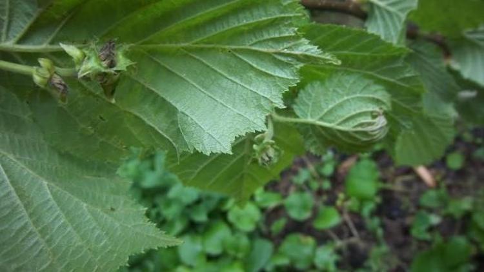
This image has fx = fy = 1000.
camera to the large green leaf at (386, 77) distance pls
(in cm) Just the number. 41.9
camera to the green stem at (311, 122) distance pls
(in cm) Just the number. 40.4
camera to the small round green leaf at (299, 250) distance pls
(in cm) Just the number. 81.0
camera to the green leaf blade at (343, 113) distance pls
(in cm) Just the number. 40.9
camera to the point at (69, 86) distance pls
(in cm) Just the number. 36.4
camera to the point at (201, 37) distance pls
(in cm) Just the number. 36.4
